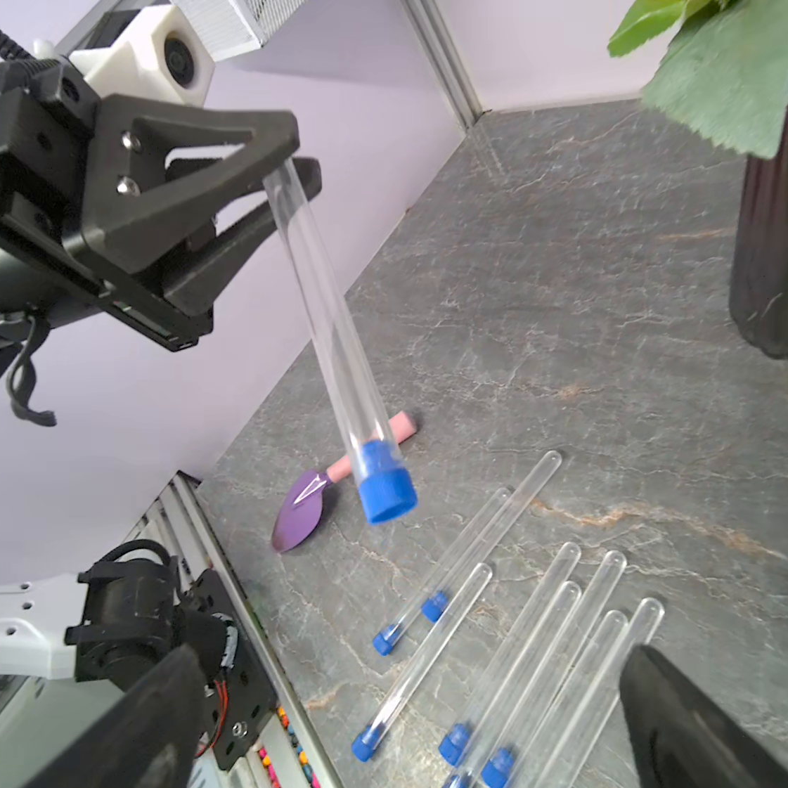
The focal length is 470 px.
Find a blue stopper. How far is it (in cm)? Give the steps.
Pixel: (399, 490)
Endpoints: (370, 442), (395, 517)
Apparent size = √((395 - 370)² + (517 - 442)²) = 79 px
Real size ≈ 1.9 cm
Depth = focal length × real size / apparent size = 470 × 1.9 / 79 = 11.3 cm
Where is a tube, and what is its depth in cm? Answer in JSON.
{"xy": [521, 640], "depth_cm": 33.2}
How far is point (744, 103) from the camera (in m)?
0.17
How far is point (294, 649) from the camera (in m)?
0.44
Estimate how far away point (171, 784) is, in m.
0.09
